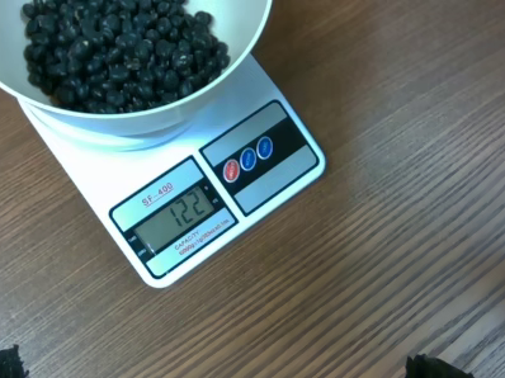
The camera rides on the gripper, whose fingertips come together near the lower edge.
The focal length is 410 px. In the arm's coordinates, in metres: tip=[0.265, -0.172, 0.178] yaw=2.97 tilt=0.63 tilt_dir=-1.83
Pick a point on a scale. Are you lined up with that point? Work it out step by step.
Scale: pixel (183, 184)
Where the gripper would land if it went straight down: (205, 326)
Offset right in the picture ≈ -0.017 m
Offset up in the picture ≈ 0.092 m
Picture right, in the arm's axes = (cos(yaw), sin(yaw)) = (cos(2.97), sin(2.97)) = (-0.985, 0.171)
Picture up, in the arm's axes = (-sin(yaw), cos(yaw)) = (-0.171, -0.985)
Move = offset right × picture right + offset up × picture up = -0.017 × (-0.985, 0.171) + 0.092 × (-0.171, -0.985) = (0.001, -0.094) m
Target = tip + move = (0.265, -0.172) + (0.001, -0.094) = (0.266, -0.266) m
Distance to move = √(0.001² + (-0.094)²) = 0.094 m
Lined up (within 0.02 m)? 0.094 ≥ 0.02, so no
